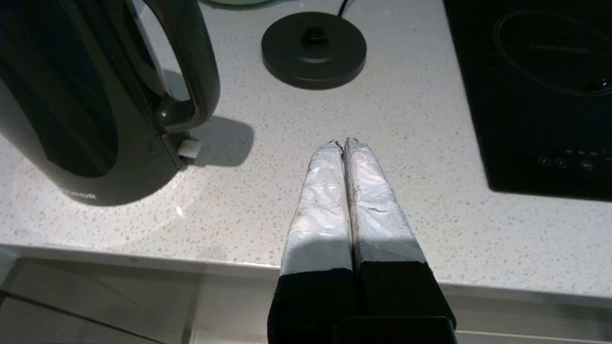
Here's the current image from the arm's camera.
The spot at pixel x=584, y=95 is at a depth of 446 millimetres.
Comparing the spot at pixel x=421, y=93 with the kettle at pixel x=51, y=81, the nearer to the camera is the kettle at pixel x=51, y=81.
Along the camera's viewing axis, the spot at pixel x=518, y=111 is 424 millimetres out.
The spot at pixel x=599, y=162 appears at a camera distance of 389 millimetres.
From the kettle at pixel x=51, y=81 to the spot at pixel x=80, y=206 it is 163 millimetres.
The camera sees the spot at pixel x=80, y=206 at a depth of 338 millimetres.
